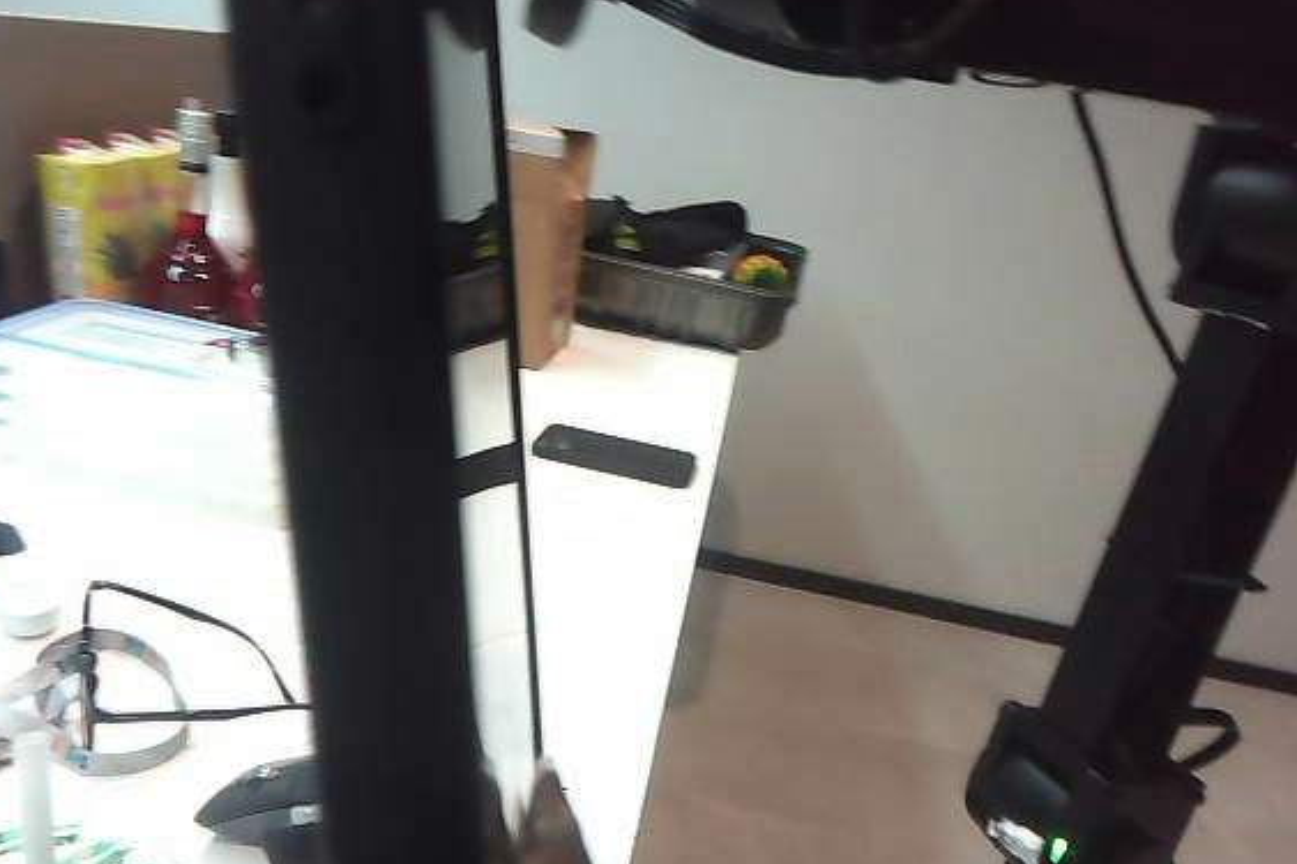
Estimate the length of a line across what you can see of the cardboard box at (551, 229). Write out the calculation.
Physical size ≈ 29.6 cm
Endpoints: (551, 127), (551, 355)
Size in pixels = 355 - 127 = 228 px
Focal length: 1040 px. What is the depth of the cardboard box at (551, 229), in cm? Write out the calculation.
Distance from the camera = focal length * physical size / size in pixels = 1040 * 29.6 / 228 = 135.0 cm
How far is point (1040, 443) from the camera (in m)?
2.25
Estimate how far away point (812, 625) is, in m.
2.29
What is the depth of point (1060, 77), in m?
0.30
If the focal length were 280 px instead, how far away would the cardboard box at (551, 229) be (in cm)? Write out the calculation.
Distance from the camera = focal length * physical size / size in pixels = 280 * 29.6 / 228 = 36.4 cm
